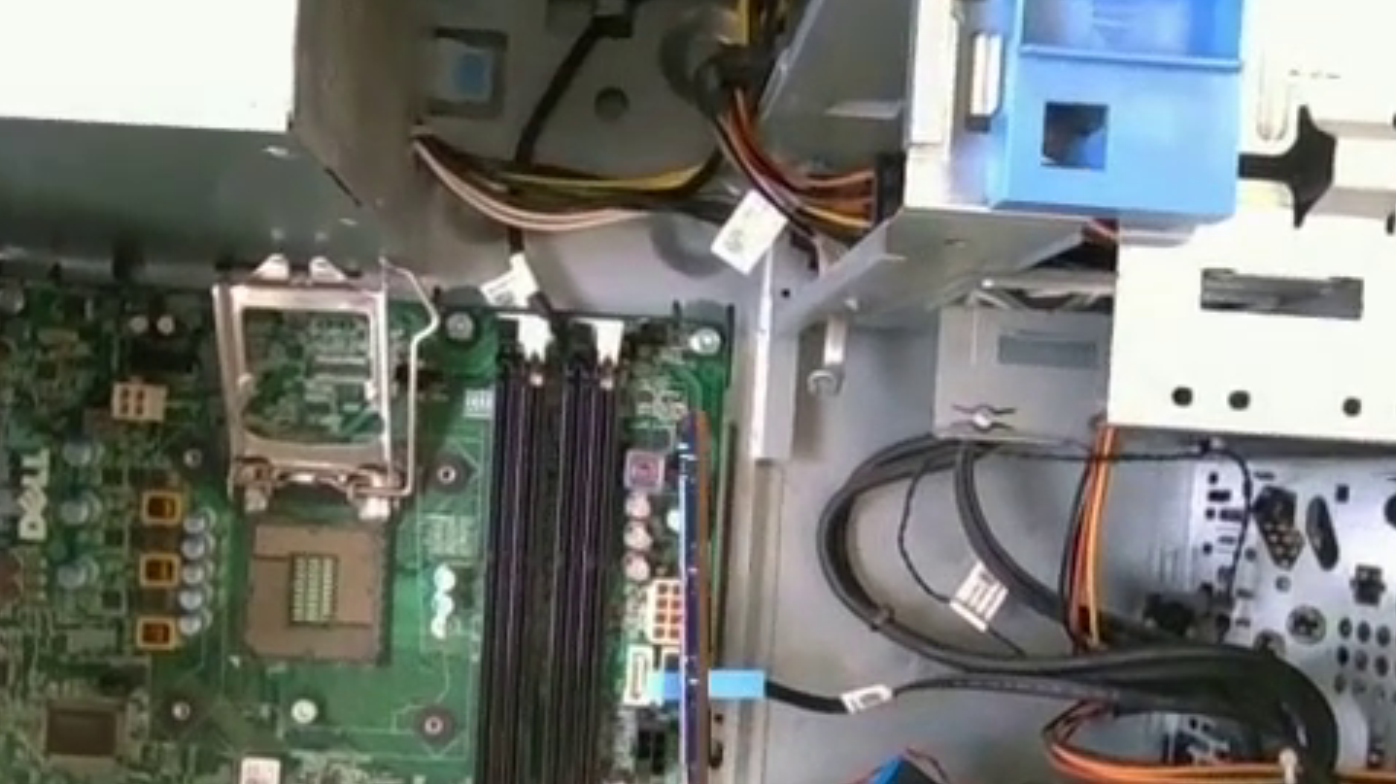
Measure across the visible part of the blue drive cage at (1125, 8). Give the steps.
Real size ≈ 4.2 cm
Endpoints: (984, 0), (1243, 15)
Size in the image = √((1243 - 984)² + (15 - 0)²) = 259 px
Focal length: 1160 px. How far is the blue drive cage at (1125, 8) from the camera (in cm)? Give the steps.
Distance from the camera = focal length · real size / size in the image = 1160 · 4.2 / 259 = 18.8 cm
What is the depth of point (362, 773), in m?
0.347
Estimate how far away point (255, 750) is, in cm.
34.5
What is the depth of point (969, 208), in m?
0.198
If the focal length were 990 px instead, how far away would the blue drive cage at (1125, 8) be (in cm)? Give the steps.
Distance from the camera = focal length · real size / size in the image = 990 · 4.2 / 259 = 16.1 cm
